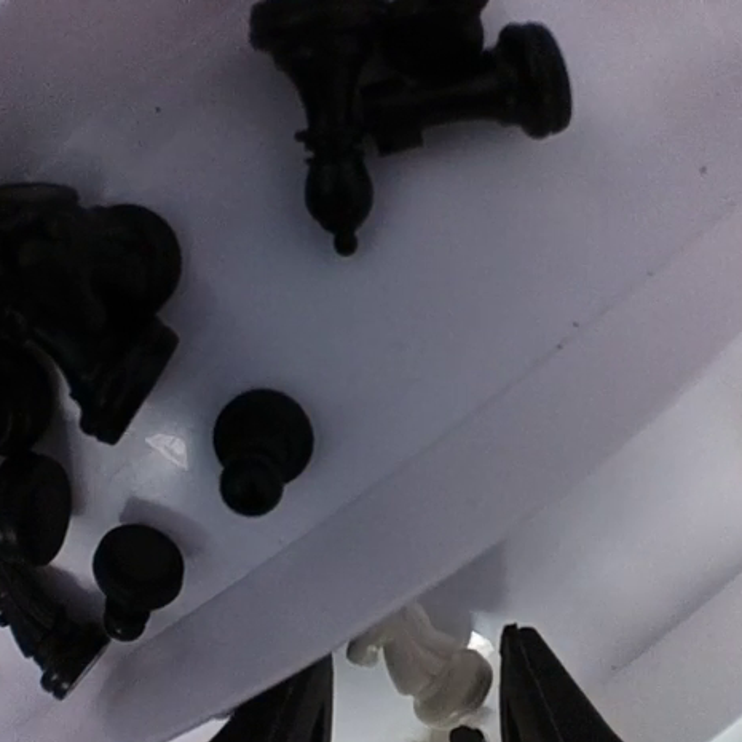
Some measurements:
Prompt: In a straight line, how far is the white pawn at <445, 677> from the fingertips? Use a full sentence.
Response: Measured at the fingertips, my distance to the white pawn at <445, 677> is 0.8 cm.

